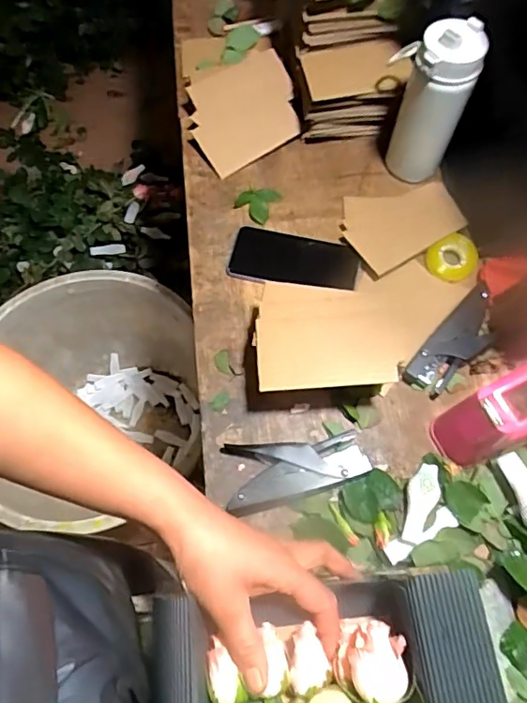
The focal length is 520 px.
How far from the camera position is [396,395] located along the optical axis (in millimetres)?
594

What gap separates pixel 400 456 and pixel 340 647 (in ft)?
0.761

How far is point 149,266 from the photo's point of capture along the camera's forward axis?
139.6 centimetres

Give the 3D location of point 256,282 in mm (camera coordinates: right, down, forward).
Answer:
(-9, -85, 645)

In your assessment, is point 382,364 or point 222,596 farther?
point 382,364

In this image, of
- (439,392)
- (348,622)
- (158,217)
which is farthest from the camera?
(158,217)

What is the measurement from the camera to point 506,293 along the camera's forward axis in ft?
2.010

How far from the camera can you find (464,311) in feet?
2.076

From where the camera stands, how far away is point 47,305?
118.5cm

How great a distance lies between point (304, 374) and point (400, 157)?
0.348m

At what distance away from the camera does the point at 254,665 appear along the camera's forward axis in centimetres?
36.2

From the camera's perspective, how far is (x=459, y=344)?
1.959 ft

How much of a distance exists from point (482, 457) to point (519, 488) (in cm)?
4.5

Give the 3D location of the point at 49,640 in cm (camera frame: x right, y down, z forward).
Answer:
(-8.8, 11.9, 21.5)

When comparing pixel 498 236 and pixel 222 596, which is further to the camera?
pixel 498 236

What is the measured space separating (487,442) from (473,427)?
0.031 m

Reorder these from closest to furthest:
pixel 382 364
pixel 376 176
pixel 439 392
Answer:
pixel 382 364 < pixel 439 392 < pixel 376 176

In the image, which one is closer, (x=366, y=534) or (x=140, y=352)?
(x=366, y=534)

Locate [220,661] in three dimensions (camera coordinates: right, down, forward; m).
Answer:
(-0.030, 0.217, 0.366)

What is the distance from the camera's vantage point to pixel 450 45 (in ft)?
1.843

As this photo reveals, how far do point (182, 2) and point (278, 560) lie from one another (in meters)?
0.901

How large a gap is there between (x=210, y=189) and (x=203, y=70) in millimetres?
198

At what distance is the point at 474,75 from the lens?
56.6cm
